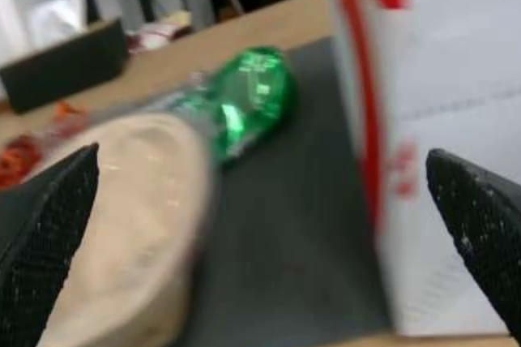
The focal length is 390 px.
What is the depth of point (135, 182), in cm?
31.6
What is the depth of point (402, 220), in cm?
17.4
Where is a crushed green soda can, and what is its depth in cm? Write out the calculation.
Location: (241, 100)
Endpoints: (204, 131), (284, 58)
Size in pixels = √((284 - 204)² + (131 - 58)²) = 108 px
Real size ≈ 10.8 cm
Depth = focal length · real size / size in pixels = 390 · 10.8 / 108 = 39.0 cm
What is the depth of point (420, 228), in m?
0.174
